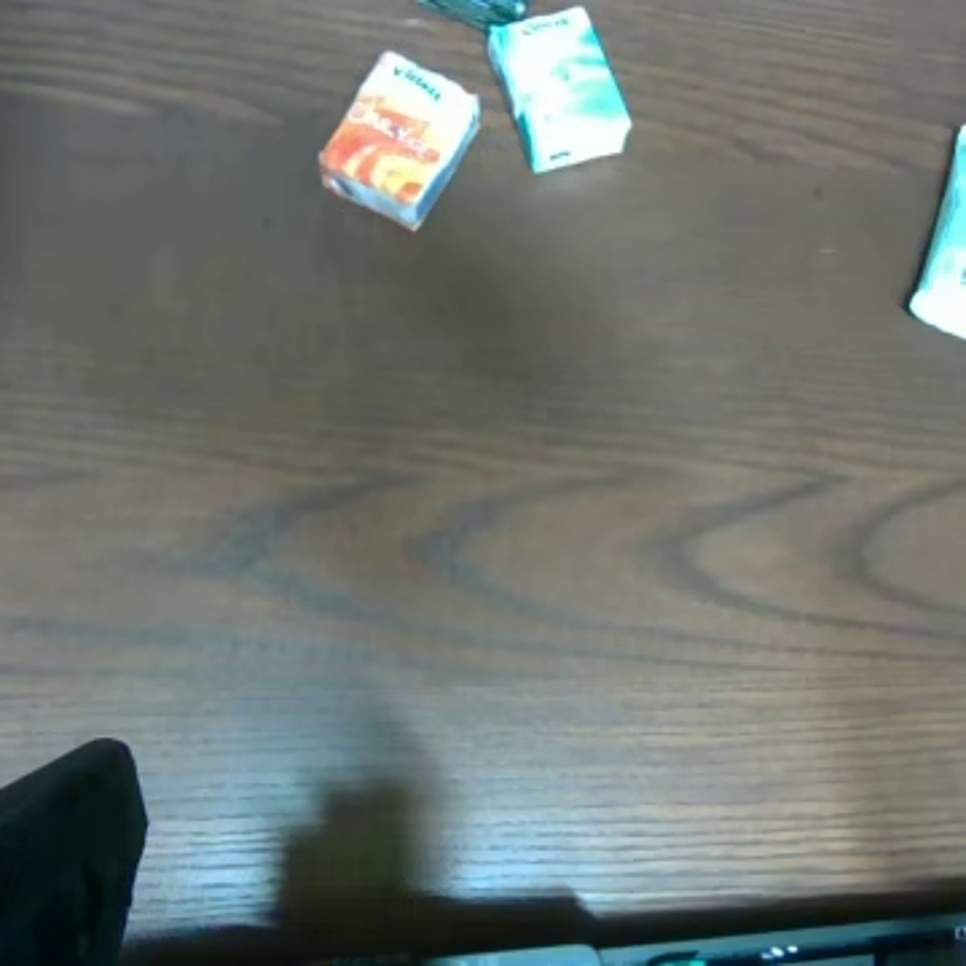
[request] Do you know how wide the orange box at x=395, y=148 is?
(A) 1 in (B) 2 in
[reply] (B) 2 in
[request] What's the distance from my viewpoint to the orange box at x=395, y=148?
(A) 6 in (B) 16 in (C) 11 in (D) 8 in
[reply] (B) 16 in
